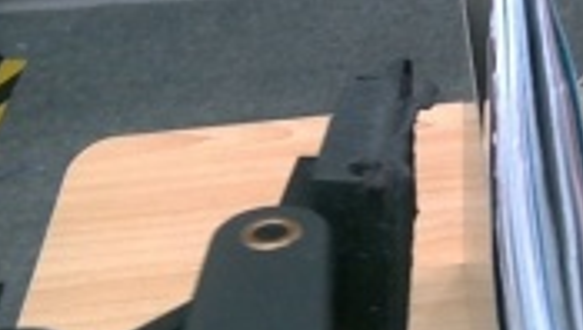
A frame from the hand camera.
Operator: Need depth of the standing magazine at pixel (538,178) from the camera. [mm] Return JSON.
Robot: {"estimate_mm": 75}
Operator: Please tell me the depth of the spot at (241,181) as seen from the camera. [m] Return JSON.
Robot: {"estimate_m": 0.433}
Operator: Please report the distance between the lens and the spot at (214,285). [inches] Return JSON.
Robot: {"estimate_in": 2.6}
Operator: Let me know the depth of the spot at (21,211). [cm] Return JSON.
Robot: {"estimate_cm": 133.3}
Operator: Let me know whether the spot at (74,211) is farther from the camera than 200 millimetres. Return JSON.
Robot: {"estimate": true}
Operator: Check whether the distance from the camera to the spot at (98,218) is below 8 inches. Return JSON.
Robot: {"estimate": false}
